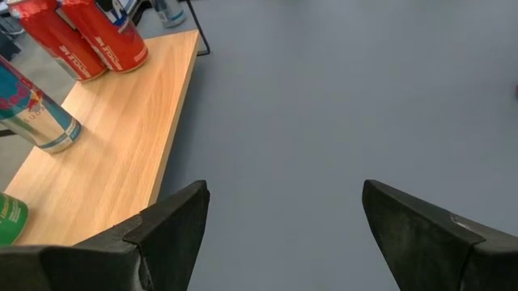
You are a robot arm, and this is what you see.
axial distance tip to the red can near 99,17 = 277 mm.
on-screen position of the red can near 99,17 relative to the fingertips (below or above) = Above.
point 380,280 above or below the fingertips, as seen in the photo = Below.
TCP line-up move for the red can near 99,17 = Left 221 mm; up 100 mm.
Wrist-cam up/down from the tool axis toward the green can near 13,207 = Down.
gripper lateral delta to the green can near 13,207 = Left 253 mm.
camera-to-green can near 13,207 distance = 253 mm.
